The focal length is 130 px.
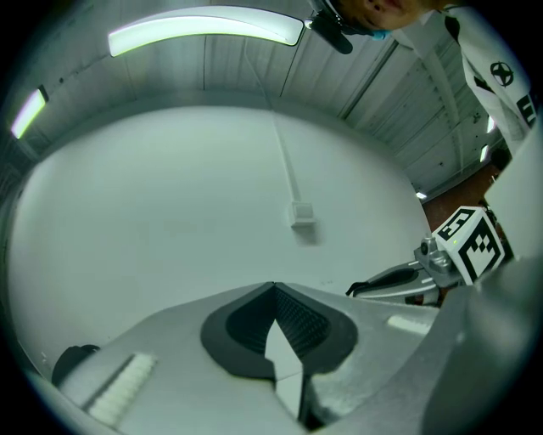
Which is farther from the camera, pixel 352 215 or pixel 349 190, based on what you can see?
pixel 349 190

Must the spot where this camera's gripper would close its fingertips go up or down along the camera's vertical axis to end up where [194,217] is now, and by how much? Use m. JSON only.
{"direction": "up", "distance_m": 0.053}

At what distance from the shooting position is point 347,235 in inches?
20.77

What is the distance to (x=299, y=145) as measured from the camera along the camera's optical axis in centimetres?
67.7

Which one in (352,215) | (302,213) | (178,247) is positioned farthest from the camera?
(352,215)

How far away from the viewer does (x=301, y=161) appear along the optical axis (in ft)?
2.052

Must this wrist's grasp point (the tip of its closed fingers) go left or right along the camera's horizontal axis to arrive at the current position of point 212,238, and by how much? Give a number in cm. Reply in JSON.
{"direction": "left", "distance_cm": 19.9}

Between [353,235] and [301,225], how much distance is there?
28.5cm

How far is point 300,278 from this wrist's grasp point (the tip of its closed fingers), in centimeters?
34.0

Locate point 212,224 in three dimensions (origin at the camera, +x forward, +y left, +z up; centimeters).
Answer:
(39.2, 19.8, -2.3)

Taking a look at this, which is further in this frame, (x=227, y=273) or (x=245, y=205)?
(x=245, y=205)

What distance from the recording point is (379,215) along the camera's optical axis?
26.35 inches

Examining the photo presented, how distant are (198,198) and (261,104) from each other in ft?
3.009

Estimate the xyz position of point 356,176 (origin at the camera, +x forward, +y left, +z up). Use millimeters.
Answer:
(741, -553, 276)

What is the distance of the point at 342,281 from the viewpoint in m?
0.439

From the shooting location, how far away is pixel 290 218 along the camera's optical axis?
46.5 cm

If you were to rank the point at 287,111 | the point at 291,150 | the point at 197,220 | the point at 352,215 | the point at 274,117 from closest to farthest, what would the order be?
the point at 197,220, the point at 352,215, the point at 291,150, the point at 274,117, the point at 287,111

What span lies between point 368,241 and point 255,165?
66.1 centimetres

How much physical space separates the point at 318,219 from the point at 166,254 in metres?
0.559

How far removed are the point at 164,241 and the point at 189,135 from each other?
52.6cm

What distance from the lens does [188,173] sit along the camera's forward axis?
43.4cm

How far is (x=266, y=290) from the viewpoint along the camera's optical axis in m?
0.094

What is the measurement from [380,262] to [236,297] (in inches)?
30.00

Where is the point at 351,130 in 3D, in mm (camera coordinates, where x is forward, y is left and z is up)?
(1114, -857, 959)

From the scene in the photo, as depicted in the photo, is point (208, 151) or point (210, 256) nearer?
point (210, 256)

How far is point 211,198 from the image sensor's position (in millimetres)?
424

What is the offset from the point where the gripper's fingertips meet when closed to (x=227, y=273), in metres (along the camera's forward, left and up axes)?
(0.242, 0.144, -0.112)
